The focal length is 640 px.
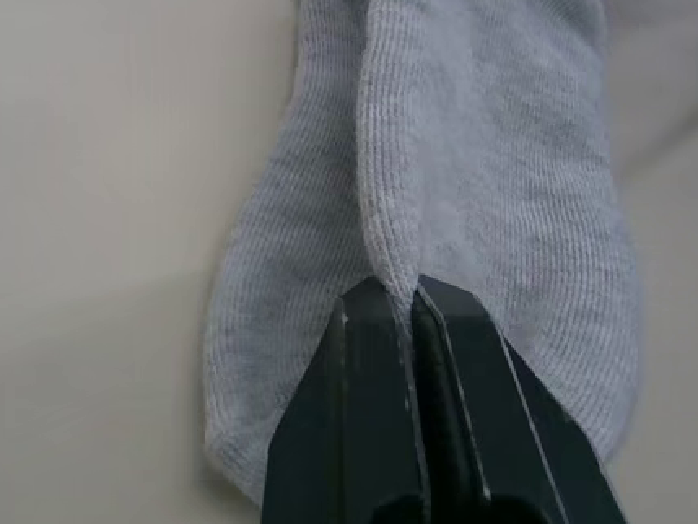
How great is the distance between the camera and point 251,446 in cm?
10.4

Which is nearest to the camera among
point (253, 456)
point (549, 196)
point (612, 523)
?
point (612, 523)

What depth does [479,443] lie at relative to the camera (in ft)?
0.201

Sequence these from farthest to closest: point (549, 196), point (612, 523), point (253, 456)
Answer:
1. point (549, 196)
2. point (253, 456)
3. point (612, 523)

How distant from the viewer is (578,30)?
0.188 metres

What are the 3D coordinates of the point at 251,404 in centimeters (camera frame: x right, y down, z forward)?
(-1.6, 2.4, 10.7)

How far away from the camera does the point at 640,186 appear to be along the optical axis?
194 millimetres

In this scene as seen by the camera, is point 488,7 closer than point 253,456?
No

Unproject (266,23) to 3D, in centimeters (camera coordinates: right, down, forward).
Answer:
(-2.2, -6.3, 16.6)

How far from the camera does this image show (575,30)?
187mm

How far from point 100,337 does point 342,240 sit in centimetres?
4.7

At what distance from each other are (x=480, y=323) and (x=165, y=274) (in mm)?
66

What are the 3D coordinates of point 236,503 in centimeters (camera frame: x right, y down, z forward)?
(-1.8, 3.9, 10.4)

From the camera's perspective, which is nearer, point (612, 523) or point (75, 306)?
point (612, 523)

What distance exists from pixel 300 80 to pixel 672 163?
0.129 metres

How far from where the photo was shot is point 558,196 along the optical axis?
0.148 meters

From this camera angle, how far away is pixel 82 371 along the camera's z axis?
107 mm

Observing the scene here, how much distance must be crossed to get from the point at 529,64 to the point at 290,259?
92mm

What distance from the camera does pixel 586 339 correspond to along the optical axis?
124 mm

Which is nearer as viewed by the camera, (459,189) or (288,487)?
(288,487)

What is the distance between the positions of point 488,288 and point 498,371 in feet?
0.179

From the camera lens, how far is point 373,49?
0.112 metres

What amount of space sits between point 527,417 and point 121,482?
0.223 feet
